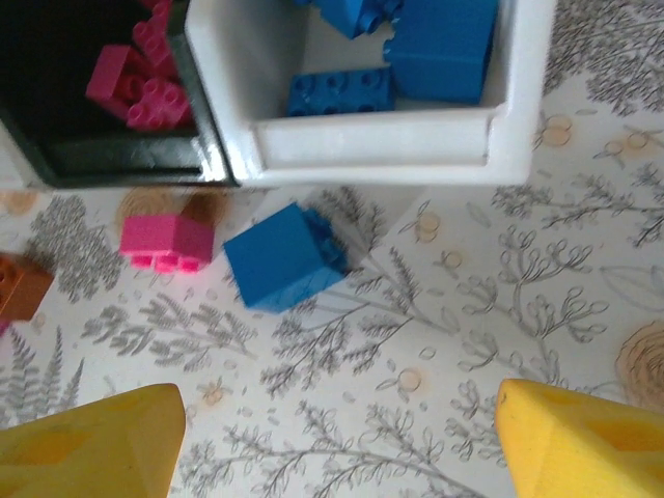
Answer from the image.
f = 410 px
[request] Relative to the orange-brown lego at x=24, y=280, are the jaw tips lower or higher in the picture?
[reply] Lower
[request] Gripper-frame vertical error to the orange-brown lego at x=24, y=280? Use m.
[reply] Down 0.042 m
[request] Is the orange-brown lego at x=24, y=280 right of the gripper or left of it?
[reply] Left
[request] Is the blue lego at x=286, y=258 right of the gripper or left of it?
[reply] Left
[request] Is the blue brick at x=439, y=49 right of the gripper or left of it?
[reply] Right
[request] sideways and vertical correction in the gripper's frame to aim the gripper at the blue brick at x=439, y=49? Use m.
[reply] Right 0.042 m, then up 0.076 m
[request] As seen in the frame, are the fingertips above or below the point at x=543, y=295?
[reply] Below
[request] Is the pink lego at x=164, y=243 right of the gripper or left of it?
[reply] Left
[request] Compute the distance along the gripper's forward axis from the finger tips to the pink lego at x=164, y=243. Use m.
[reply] 0.101 m
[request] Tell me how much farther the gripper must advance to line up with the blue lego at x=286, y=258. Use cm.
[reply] 8.0 cm
